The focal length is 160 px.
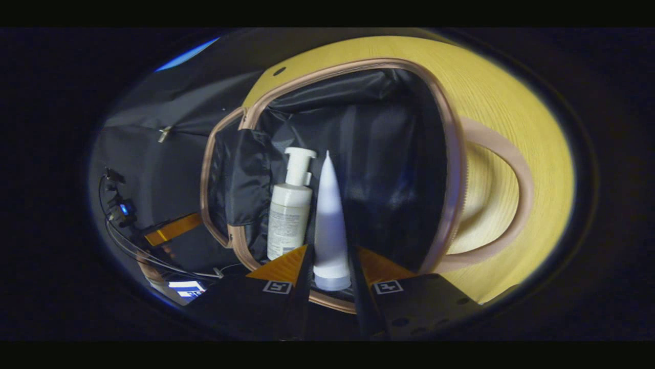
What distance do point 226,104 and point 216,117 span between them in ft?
0.239

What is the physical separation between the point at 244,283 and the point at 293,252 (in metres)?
0.064

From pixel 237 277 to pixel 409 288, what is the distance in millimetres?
104

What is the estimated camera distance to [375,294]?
2.51 inches

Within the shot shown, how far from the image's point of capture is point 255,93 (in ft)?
1.260

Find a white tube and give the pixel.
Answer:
[330,226]

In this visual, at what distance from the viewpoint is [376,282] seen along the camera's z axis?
7.9 cm

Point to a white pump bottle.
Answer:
(288, 215)

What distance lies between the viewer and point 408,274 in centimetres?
8.2

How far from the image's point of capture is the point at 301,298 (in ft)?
0.221

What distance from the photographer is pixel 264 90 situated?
37.7cm

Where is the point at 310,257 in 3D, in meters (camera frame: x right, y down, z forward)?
(-0.015, 0.059, 0.123)

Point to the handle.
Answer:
(525, 196)

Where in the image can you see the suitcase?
(451,153)

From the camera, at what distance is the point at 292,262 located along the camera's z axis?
0.362ft

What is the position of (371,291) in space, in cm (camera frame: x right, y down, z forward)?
(2.5, 6.1, 6.9)

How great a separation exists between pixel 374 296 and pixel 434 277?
0.043 m

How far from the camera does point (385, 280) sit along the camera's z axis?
0.262ft

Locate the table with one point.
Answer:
(511, 93)
